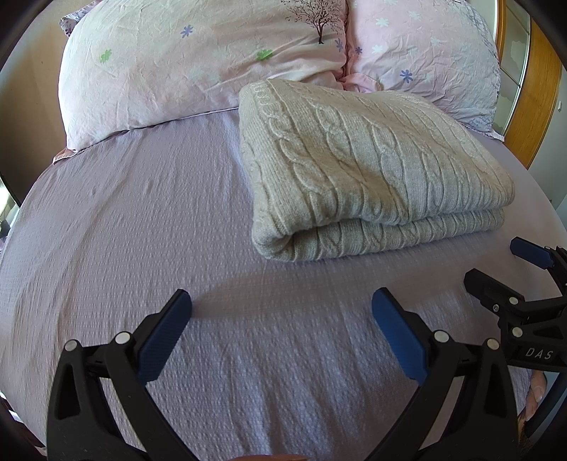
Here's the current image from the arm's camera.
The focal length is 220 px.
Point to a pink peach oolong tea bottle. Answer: Not in frame
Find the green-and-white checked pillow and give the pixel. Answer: Green-and-white checked pillow not found
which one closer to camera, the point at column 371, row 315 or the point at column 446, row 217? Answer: The point at column 371, row 315
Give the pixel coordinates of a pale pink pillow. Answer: column 184, row 67
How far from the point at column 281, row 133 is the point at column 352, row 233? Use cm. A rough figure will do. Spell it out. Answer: Seven centimetres
